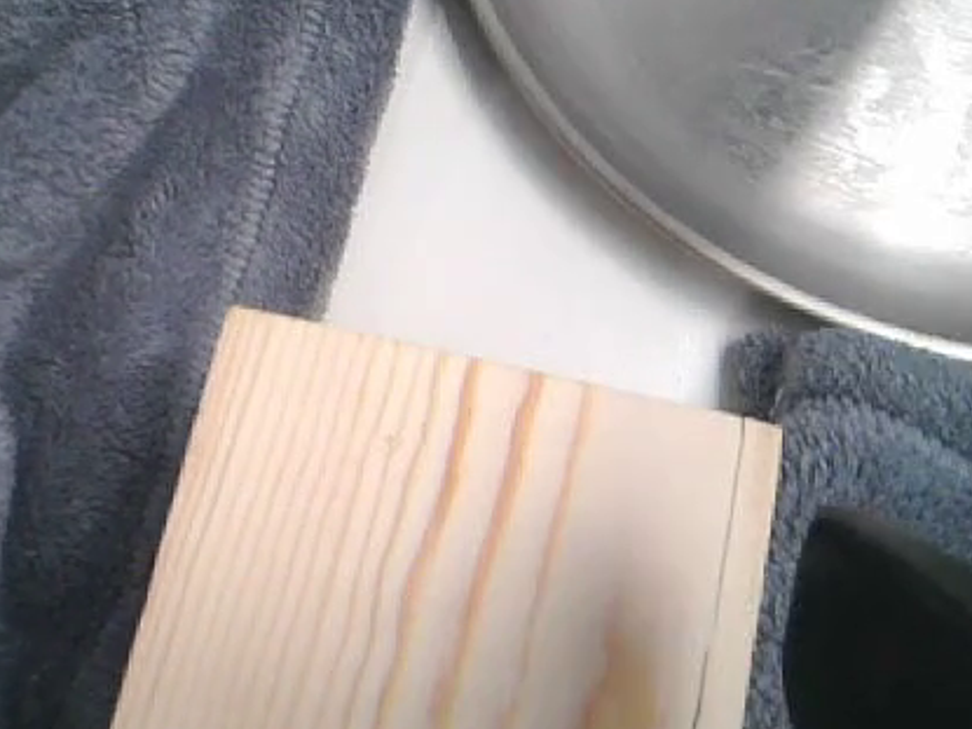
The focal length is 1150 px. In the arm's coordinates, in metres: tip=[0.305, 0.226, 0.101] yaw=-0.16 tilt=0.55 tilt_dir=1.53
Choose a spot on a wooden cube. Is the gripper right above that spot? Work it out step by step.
Wooden cube: at (448, 650)
Spot straight below the gripper: (355, 625)
Gap right in the picture ≈ 0.012 m
Gap up in the picture ≈ -0.003 m
Picture right, in the arm's axes = (cos(yaw), sin(yaw)) = (cos(-0.16), sin(-0.16)) = (0.987, -0.159)
Picture up, in the arm's axes = (-sin(yaw), cos(yaw)) = (0.159, 0.987)
Move = gap right × picture right + gap up × picture up = 0.012 × (0.987, -0.159) + (-0.003) × (0.159, 0.987) = (0.011, -0.005) m
Target = tip + move = (0.305, 0.226) + (0.011, -0.005) = (0.316, 0.221) m
Length of the move = √(0.011² + (-0.005)²) = 0.012 m
Lined up (within 0.02 m)? 0.012 < 0.02, so yes
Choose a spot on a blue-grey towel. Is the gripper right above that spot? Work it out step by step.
Blue-grey towel: at (55, 160)
Spot straight below the gripper: (355, 625)
Gap right in the picture ≈ -0.063 m
Gap up in the picture ≈ 0.085 m
Picture right, in the arm's axes = (cos(yaw), sin(yaw)) = (cos(-0.16), sin(-0.16)) = (0.987, -0.159)
Picture up, in the arm's axes = (-sin(yaw), cos(yaw)) = (0.159, 0.987)
Move = gap right × picture right + gap up × picture up = -0.063 × (0.987, -0.159) + 0.085 × (0.159, 0.987) = (-0.049, 0.094) m
Target = tip + move = (0.305, 0.226) + (-0.049, 0.094) = (0.256, 0.320) m
Length of the move = √((-0.049)² + 0.094²) = 0.106 m
Lined up (within 0.02 m)? 0.106 ≥ 0.02, so no
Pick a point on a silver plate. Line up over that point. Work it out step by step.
Silver plate: at (778, 45)
Spot straight below the gripper: (355, 625)
Gap right in the picture ≈ 0.089 m
Gap up in the picture ≈ 0.121 m
Picture right, in the arm's axes = (cos(yaw), sin(yaw)) = (cos(-0.16), sin(-0.16)) = (0.987, -0.159)
Picture up, in the arm's axes = (-sin(yaw), cos(yaw)) = (0.159, 0.987)
Move = gap right × picture right + gap up × picture up = 0.089 × (0.987, -0.159) + 0.121 × (0.159, 0.987) = (0.107, 0.105) m
Target = tip + move = (0.305, 0.226) + (0.107, 0.105) = (0.412, 0.331) m
Length of the move = √(0.107² + 0.105²) = 0.150 m
Lined up before the move (within 0.02 m)? 0.150 ≥ 0.02, so no
